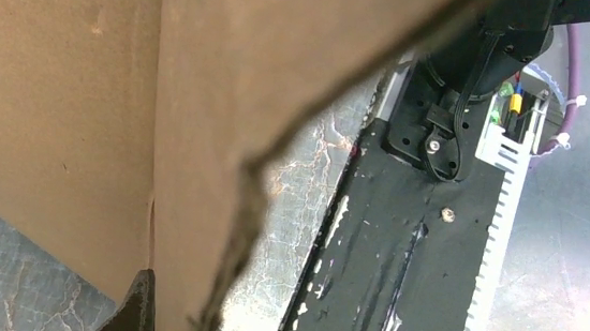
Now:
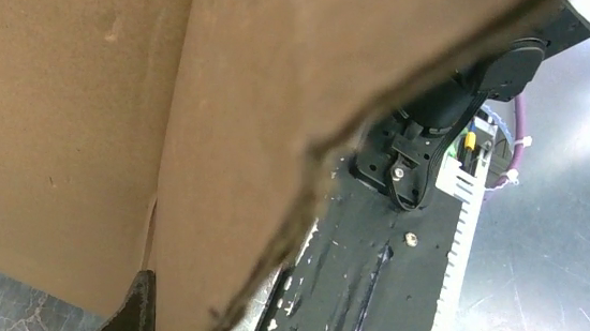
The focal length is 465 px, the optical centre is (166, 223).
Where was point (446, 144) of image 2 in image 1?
[487, 110]
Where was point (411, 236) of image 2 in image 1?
[447, 211]
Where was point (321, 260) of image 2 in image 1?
[351, 241]
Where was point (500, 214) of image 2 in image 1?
[548, 182]
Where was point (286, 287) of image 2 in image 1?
[316, 270]
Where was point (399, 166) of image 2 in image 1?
[435, 138]
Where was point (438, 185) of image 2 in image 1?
[478, 156]
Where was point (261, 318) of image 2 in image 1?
[291, 302]
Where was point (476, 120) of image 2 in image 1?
[523, 79]
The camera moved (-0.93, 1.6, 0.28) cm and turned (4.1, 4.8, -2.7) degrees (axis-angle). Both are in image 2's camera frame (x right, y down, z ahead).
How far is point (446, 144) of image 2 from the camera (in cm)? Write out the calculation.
In image 1: (487, 110)
Lens distortion: small
Corrected for the turn = (487, 110) rotated by (-4.1, -4.8, 2.7) degrees = (433, 163)
Disparity in y = 163 - 144 = 19 px
Pixels from centre = 163 - 223 = -60 px
Depth = (focal length * move down - pixels from centre * move ahead) / disparity = (465 * 1.6 - (-60) * 0.28) / 19 = (744 - (-16.8)) / 19 = 760.8 / 19 = 40.0 cm
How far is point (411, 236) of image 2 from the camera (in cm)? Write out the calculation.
In image 1: (447, 211)
Lens distortion: small
Corrected for the turn = (447, 211) rotated by (-4.1, -4.8, 2.7) degrees = (396, 256)
Disparity in y = 256 - 236 = 20 px
Pixels from centre = 256 - 223 = 33 px
Depth = (focal length * move down - pixels from centre * move ahead) / disparity = (465 * 1.6 - 33 * 0.28) / 20 = (744 - 9.24) / 20 = 734.76 / 20 = 36.7 cm
